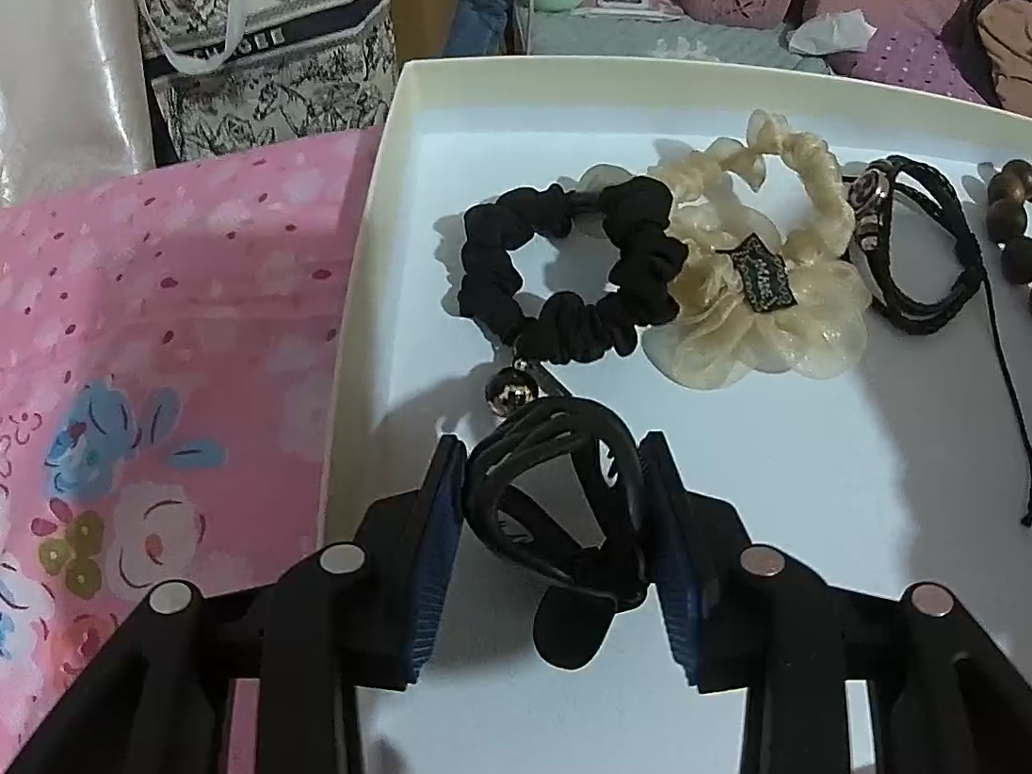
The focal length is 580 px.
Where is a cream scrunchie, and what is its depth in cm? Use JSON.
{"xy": [708, 348], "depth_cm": 15.0}
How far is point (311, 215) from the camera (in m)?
0.180
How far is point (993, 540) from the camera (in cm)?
12.8
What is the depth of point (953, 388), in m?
0.155
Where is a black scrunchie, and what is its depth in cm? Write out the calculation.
Position in the image: (572, 331)
Edge pixels: (461, 284), (684, 262)
Apparent size = sqrt((684 - 461)^2 + (284 - 262)^2) = 224 px
Physical size ≈ 6.0 cm
Depth = focal length * physical size / apparent size = 580 * 6.0 / 224 = 15.5 cm
